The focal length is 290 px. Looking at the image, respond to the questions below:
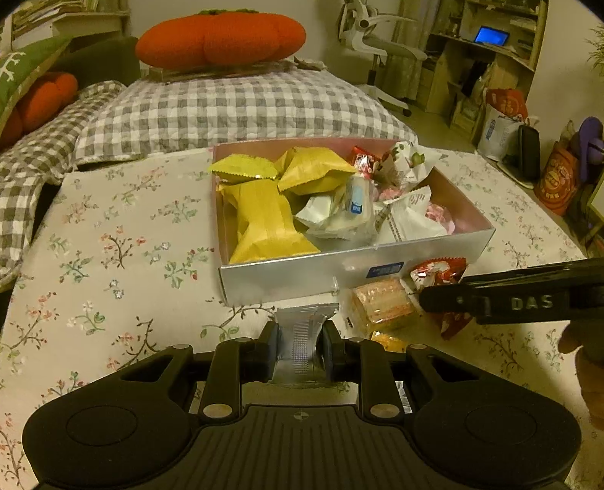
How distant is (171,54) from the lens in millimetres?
396

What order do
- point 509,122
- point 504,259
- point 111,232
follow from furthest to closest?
point 509,122 > point 504,259 > point 111,232

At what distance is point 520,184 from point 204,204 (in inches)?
67.46

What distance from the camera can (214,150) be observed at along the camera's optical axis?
298mm

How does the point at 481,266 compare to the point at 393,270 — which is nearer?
the point at 393,270

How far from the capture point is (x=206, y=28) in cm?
38.6

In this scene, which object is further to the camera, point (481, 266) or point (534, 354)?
point (481, 266)

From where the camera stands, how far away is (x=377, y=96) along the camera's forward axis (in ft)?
5.685

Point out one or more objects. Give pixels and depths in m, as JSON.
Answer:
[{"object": "red packet", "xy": [439, 272], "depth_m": 0.197}, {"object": "silver box", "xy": [301, 272], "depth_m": 0.200}, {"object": "office chair", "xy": [374, 45], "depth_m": 1.357}, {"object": "silver foil packet", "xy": [301, 339], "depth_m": 0.134}, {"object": "checked quilt", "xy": [225, 110], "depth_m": 0.391}]

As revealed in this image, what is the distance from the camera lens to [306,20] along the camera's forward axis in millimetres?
1690

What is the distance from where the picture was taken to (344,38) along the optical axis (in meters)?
1.393

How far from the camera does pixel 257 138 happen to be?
0.420 meters

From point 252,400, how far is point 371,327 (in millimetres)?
97

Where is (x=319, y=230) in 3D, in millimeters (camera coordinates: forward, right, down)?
(233, 15, -12)

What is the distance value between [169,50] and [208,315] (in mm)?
484

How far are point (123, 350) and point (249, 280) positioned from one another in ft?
0.363

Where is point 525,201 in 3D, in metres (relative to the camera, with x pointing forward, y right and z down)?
(0.411, 0.418, -0.089)

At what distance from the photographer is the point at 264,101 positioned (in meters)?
0.410
